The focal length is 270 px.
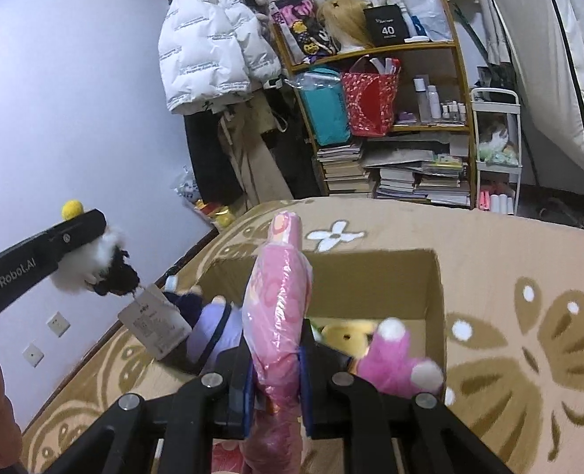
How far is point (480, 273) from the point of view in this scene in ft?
1.03

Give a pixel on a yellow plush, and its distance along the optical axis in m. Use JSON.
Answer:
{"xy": [346, 334], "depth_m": 0.253}

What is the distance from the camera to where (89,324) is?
93.3 centimetres

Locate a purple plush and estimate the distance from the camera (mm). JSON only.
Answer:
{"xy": [216, 331], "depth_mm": 222}

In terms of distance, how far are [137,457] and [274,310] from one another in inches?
2.90

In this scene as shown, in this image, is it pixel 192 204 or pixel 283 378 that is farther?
pixel 192 204

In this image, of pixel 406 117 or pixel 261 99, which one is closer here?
pixel 406 117

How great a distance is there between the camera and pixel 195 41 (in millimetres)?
718

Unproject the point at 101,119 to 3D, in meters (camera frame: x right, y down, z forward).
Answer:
(-0.824, -0.542, 0.906)

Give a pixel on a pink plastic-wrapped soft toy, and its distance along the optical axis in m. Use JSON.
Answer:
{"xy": [277, 300], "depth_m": 0.106}

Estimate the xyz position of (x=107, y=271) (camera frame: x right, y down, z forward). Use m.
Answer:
(-0.119, 0.021, 0.146)

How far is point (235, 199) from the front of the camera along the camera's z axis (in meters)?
1.24

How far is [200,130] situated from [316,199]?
0.71 metres

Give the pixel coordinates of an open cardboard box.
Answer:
(434,300)

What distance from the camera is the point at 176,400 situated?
0.06 metres

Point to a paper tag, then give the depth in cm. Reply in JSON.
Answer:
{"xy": [154, 320], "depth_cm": 18.3}

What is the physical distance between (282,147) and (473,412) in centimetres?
121.2

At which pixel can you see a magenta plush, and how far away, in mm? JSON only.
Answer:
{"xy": [392, 362], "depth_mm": 150}

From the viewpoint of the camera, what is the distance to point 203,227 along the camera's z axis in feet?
4.66

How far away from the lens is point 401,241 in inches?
16.29

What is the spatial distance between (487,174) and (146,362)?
133.2 cm

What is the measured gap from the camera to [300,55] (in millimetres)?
920

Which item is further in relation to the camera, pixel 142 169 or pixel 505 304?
pixel 142 169
